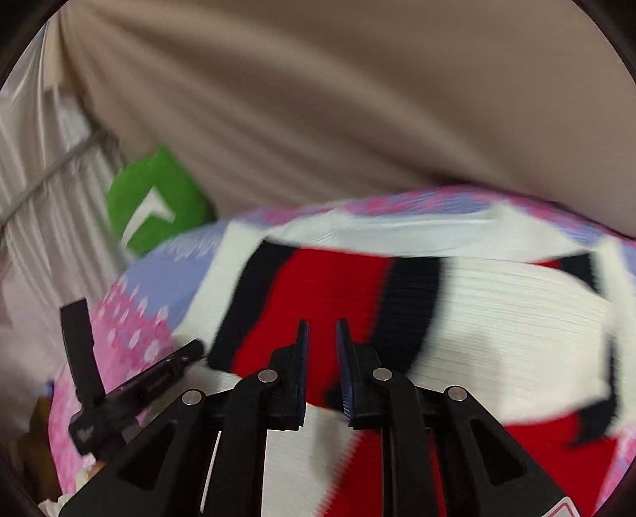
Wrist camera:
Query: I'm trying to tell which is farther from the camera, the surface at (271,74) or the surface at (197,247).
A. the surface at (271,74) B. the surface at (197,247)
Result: B
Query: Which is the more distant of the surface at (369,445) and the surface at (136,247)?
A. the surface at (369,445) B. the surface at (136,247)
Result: B
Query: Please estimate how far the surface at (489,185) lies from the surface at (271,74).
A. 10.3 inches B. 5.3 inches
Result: A
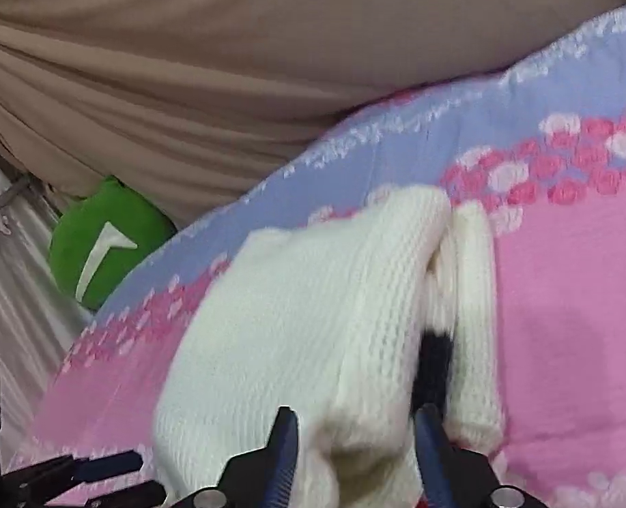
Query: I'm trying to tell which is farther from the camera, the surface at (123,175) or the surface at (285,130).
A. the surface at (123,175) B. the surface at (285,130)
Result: A
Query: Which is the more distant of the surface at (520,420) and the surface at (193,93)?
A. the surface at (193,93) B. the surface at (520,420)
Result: A
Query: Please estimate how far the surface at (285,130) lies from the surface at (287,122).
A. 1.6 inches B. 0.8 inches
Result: B
